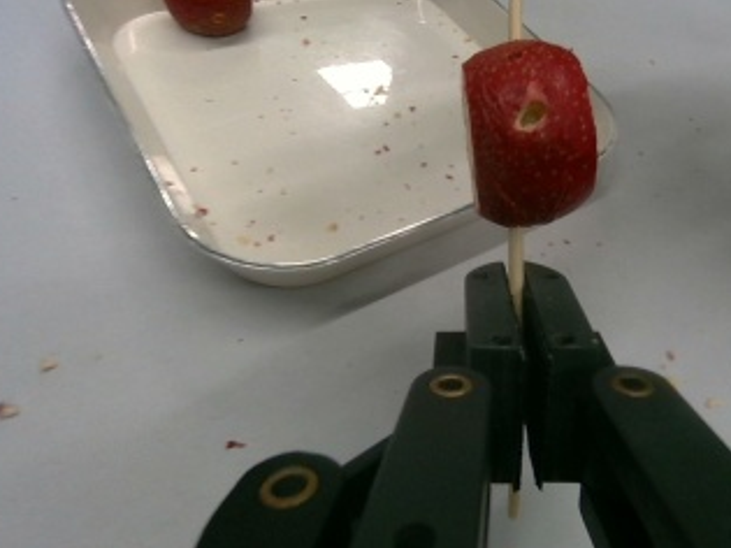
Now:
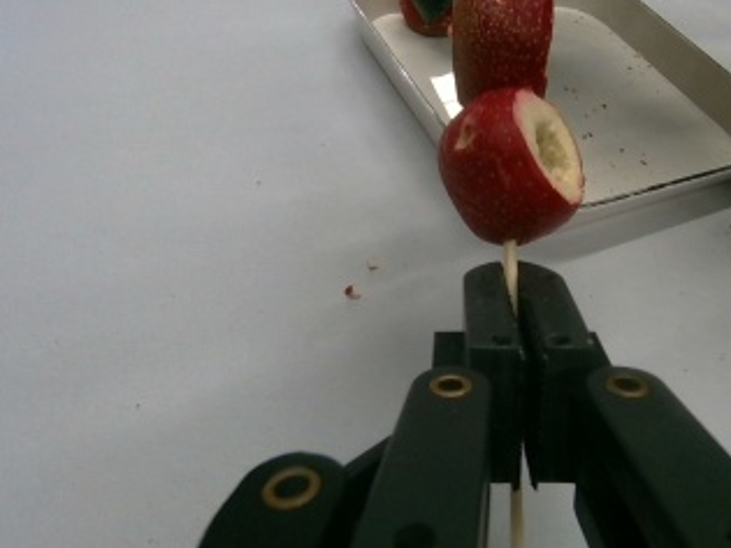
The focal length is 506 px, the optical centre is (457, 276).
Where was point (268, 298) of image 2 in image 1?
out of view
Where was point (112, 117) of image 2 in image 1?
out of view
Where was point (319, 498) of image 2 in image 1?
on the gripper
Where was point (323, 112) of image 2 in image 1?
[27, 153]
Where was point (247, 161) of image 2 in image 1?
out of view
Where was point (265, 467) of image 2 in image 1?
on the gripper
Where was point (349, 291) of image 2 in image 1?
[3, 409]
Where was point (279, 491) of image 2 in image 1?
on the gripper
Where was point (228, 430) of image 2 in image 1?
out of view
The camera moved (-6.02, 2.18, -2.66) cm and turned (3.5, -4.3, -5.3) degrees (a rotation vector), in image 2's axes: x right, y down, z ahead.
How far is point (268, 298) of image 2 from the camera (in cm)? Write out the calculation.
Same point in image 1: out of view, so can't triangulate
Estimated depth ≈ 13.0 cm
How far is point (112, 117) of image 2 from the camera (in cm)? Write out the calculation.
Same point in image 1: out of view, so can't triangulate
Estimated depth ≈ 15.7 cm
